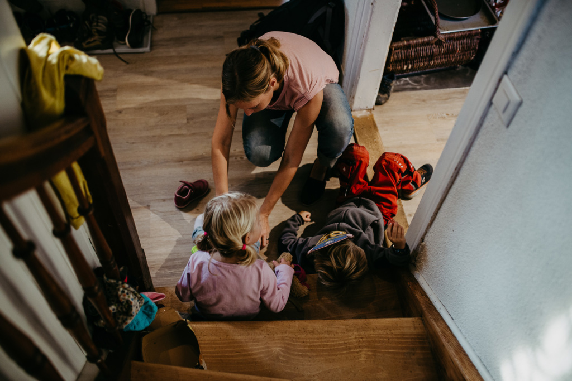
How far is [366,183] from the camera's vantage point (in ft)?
5.81

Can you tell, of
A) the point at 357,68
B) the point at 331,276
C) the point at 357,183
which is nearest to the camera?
the point at 331,276

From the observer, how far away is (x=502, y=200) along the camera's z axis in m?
0.90

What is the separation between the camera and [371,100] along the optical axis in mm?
2221

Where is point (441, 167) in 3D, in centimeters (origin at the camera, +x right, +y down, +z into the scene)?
(49, -7, 116)

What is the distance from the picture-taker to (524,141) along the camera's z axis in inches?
31.6

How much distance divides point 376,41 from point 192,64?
4.20ft

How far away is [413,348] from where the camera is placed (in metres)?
1.23

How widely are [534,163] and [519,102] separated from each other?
140 mm

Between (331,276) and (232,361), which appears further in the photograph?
(331,276)

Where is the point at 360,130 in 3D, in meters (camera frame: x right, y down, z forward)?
(0.44, -0.36, 2.16)

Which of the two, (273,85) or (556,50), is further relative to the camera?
(273,85)

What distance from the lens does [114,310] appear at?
88 cm

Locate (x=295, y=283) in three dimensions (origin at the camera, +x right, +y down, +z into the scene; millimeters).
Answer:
(37, 371, 1445)

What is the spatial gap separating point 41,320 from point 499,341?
1.12 meters

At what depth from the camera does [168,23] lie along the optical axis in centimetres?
279

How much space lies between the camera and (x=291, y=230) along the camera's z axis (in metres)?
1.68

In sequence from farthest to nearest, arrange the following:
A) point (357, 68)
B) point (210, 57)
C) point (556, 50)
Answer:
point (210, 57)
point (357, 68)
point (556, 50)

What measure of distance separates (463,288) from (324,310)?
53 centimetres

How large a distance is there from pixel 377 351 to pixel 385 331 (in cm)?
7

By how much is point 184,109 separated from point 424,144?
1.47 meters

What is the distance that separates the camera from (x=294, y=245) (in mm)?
1610

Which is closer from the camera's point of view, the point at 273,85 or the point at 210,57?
the point at 273,85
